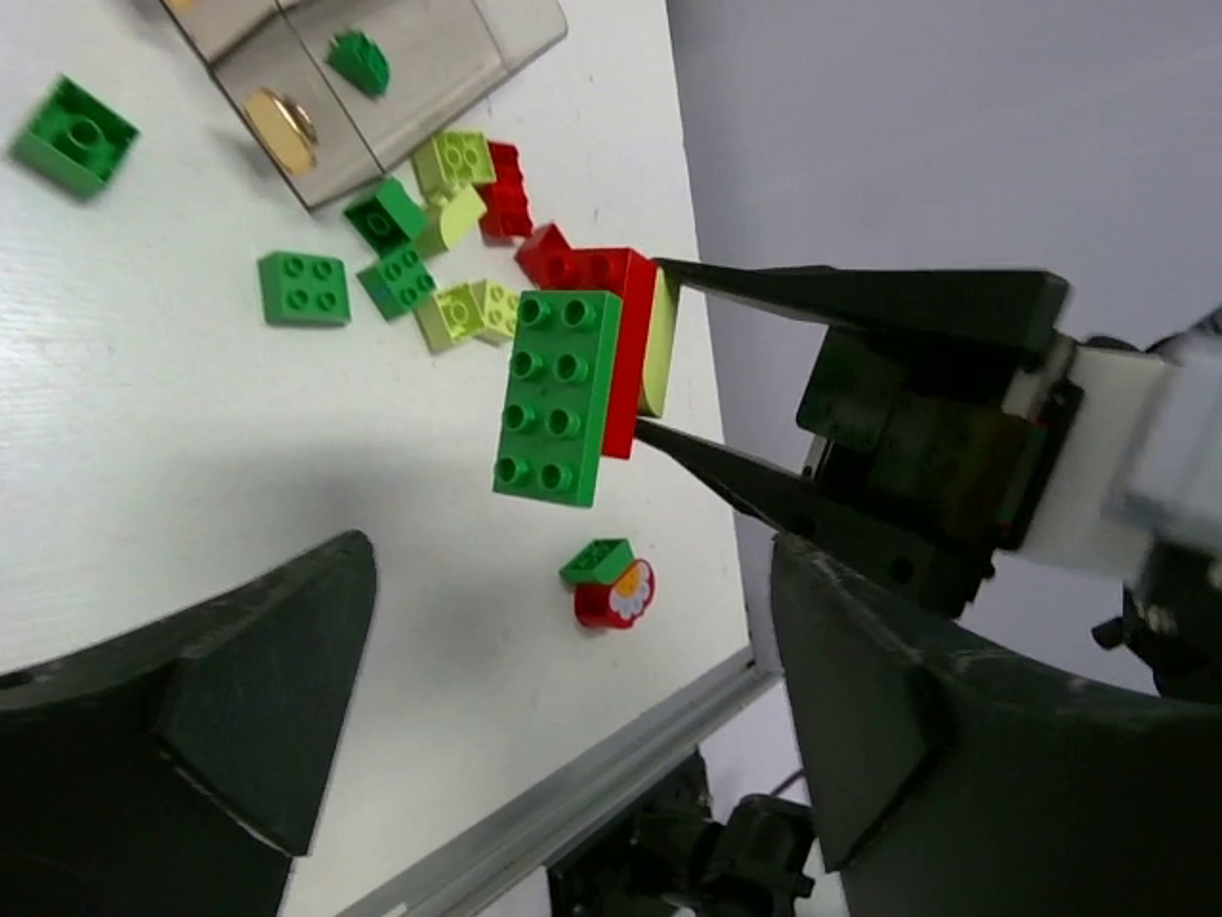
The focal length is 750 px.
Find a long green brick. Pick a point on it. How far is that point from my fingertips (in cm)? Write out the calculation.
Where the fingertips would meet: pixel (569, 550), depth ≈ 14.9 cm
Long green brick: pixel (562, 363), depth ≈ 21.9 cm
Ahead = object depth - fingertip depth = 21.9 - 14.9 = 7.0 cm
Right of the fingertips ≈ -0.5 cm
Down from the fingertips ≈ -4.6 cm
Total distance = sqrt(ahead^2 + right^2 + down^2) = sqrt(7.0^2 + (-0.5)^2 + (-4.6)^2) = 8.4 cm
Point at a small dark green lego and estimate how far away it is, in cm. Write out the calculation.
Pixel: (73, 142)
Edge pixels: (49, 178), (102, 106)
Span in pixels = sqrt((102 - 49)^2 + (178 - 106)^2) = 89 px
True span ≈ 3.7 cm
Depth = focal length * true span / span in pixels = 750 * 3.7 / 89 = 31.2 cm
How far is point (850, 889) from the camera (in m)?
0.102
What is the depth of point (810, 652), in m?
0.120
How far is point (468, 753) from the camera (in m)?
0.462
